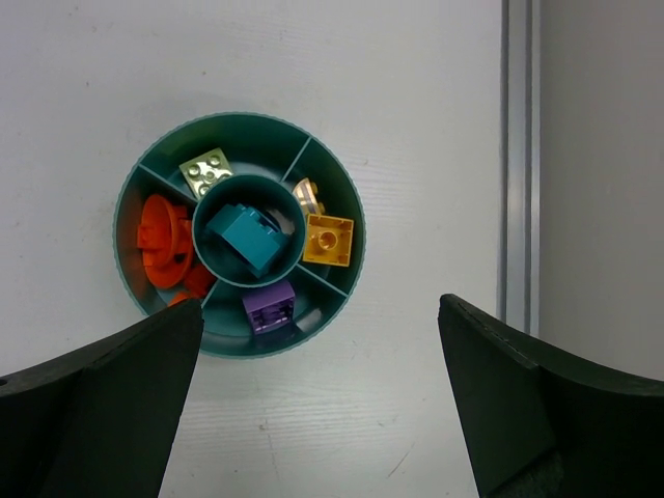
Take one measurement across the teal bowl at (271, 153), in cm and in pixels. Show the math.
Physical span ≈ 14.7 cm
Edges: (136, 163), (346, 302)
Span in the image = √((346 − 136)² + (302 − 163)²) = 252 px
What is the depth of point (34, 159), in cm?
30.0
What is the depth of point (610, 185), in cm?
37.9
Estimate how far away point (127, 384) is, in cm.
9.5
